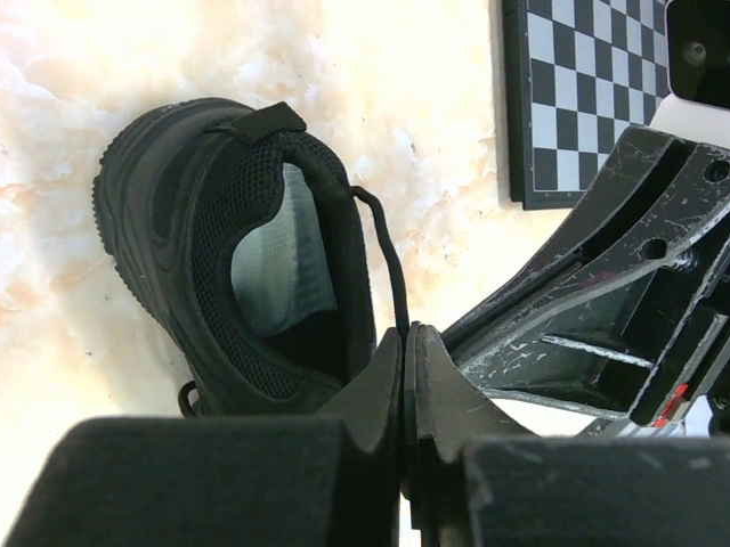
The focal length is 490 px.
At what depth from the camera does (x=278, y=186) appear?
6.24 inches

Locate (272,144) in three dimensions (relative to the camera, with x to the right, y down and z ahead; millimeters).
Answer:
(-28, -40, 157)

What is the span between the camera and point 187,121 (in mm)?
197

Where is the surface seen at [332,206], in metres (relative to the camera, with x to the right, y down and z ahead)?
(-0.012, -0.025, 0.187)

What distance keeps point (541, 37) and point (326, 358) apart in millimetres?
340

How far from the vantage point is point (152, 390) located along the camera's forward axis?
249 mm

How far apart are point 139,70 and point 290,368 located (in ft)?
0.530

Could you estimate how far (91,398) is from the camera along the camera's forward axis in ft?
0.768

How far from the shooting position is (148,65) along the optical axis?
24.2cm

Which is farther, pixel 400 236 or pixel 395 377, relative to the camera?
pixel 400 236

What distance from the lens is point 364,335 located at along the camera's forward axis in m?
0.199

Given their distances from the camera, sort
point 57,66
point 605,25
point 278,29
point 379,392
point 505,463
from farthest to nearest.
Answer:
1. point 605,25
2. point 278,29
3. point 57,66
4. point 379,392
5. point 505,463

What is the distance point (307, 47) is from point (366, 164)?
7.6cm

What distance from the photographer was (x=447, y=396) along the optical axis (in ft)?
0.295

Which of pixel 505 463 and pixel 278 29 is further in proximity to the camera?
pixel 278 29

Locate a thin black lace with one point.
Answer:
[395, 263]

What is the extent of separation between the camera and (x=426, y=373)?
0.334 ft

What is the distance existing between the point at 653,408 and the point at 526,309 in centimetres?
6.7
